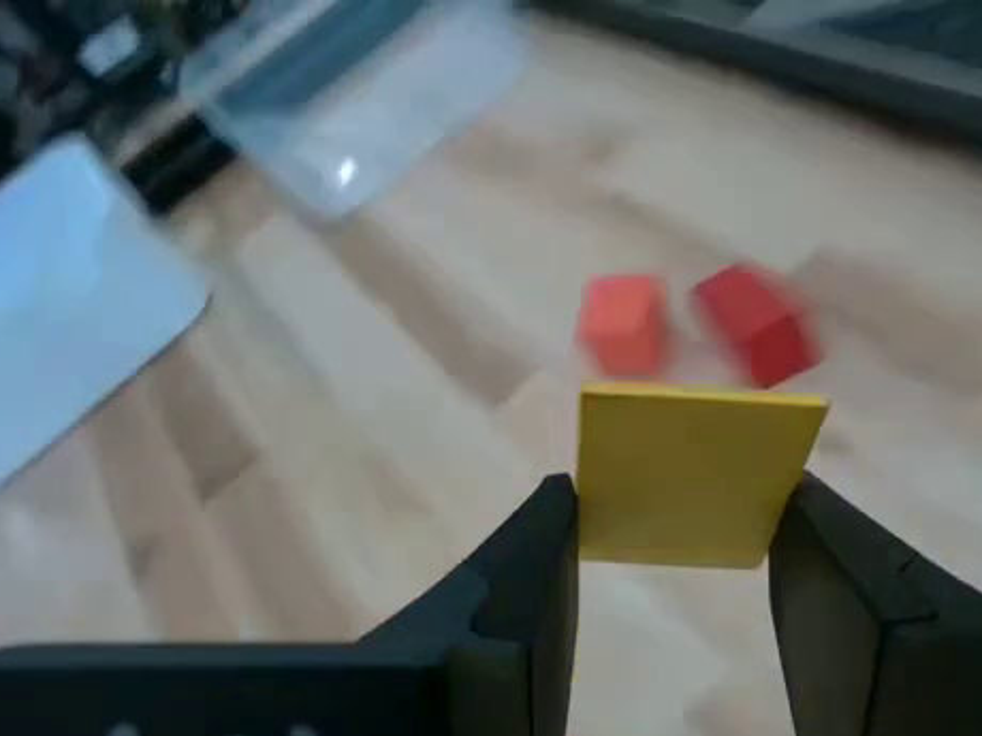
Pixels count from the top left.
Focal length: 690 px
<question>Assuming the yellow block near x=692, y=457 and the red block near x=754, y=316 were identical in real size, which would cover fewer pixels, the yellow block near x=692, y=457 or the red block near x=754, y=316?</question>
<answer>The red block.</answer>
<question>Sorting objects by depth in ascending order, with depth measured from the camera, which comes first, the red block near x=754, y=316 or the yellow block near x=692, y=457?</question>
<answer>The yellow block.</answer>
